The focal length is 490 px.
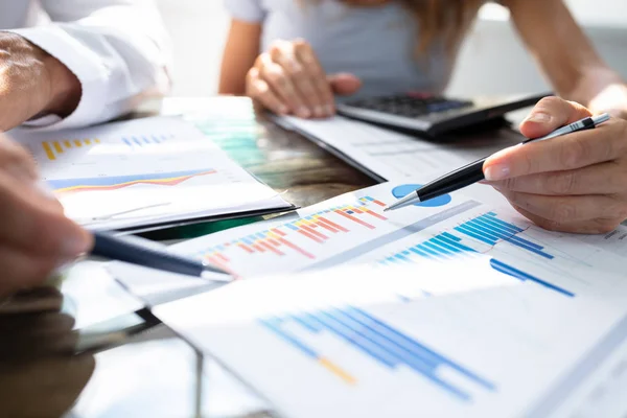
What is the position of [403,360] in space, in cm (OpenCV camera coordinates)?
(4, 6, 21)

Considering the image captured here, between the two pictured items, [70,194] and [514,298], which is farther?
[70,194]

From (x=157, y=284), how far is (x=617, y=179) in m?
0.30

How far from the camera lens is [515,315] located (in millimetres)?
239

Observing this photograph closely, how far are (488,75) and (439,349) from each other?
147 cm

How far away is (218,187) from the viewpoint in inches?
13.9

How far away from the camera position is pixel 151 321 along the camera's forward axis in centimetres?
23

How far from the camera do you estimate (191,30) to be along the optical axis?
1.52 metres

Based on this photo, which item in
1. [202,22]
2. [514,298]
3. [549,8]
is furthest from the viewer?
[202,22]

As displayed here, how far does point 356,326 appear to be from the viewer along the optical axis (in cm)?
22

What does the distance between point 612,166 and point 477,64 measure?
1.29m

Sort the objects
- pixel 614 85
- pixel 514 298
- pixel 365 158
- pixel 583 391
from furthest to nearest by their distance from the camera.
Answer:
1. pixel 614 85
2. pixel 365 158
3. pixel 514 298
4. pixel 583 391

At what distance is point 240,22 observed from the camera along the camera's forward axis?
2.95 ft

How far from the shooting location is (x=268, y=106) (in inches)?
24.2

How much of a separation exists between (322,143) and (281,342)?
1.04ft

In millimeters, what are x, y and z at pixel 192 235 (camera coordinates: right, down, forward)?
(-73, 16, 300)

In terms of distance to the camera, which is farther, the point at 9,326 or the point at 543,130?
the point at 543,130

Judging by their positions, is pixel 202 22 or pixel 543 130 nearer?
pixel 543 130

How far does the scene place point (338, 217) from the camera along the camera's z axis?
0.33 meters

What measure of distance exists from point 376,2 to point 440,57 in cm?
16

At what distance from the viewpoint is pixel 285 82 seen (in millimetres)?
609

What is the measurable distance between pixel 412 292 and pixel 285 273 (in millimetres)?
67

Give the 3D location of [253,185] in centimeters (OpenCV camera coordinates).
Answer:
(-4, -2, 36)
